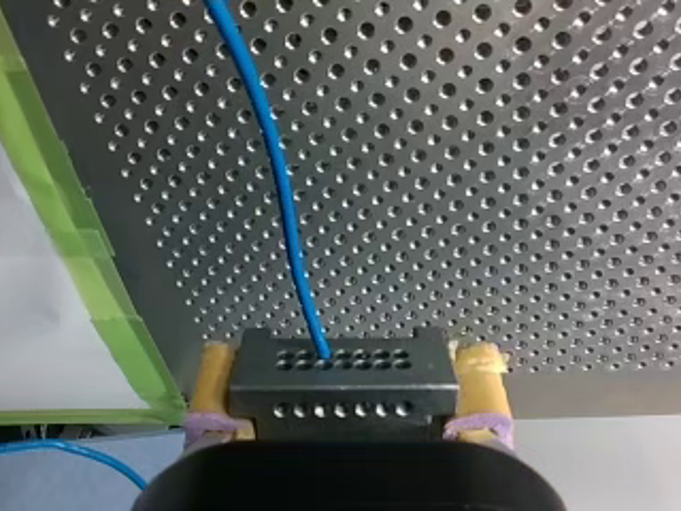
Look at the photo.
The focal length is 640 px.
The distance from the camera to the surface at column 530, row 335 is 49.1 cm.
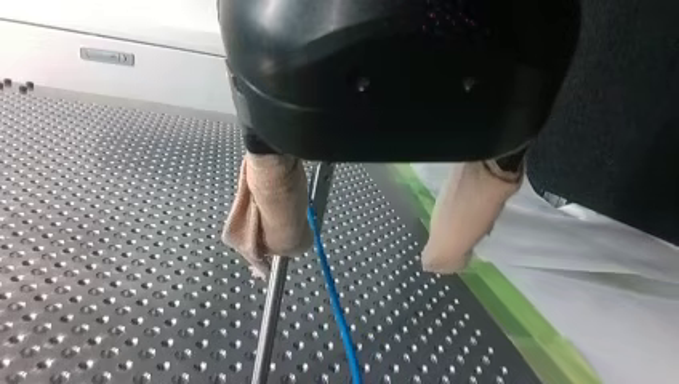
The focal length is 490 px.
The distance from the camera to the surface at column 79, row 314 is 30.0 cm.
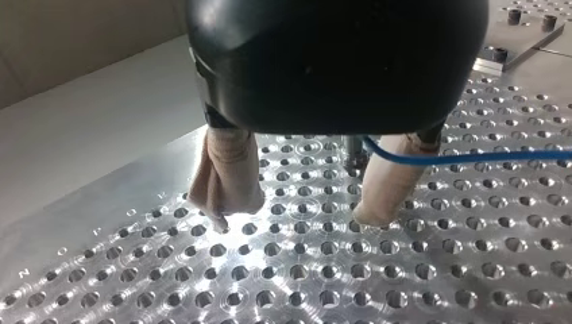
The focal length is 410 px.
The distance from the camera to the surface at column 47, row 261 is 21.8 cm.
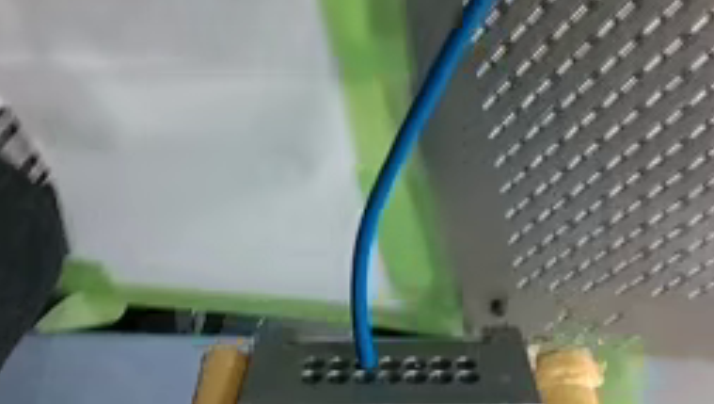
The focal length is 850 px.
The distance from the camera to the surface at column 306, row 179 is 52.2 cm.
